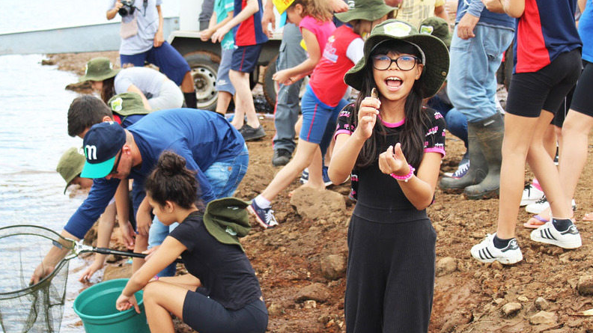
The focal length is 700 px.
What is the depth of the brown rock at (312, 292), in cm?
458.2
